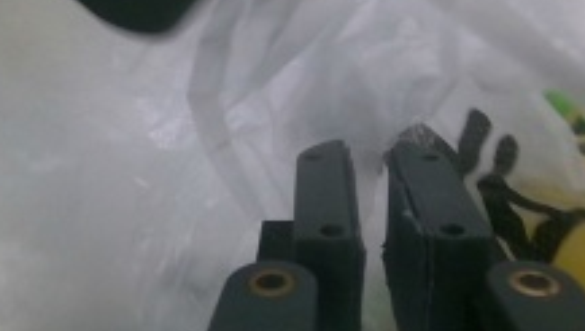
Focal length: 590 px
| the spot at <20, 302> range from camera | 16.6 cm. |
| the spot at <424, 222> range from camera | 7.7 cm. |
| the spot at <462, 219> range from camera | 7.7 cm. |
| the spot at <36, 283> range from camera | 16.7 cm. |
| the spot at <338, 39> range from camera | 15.3 cm. |
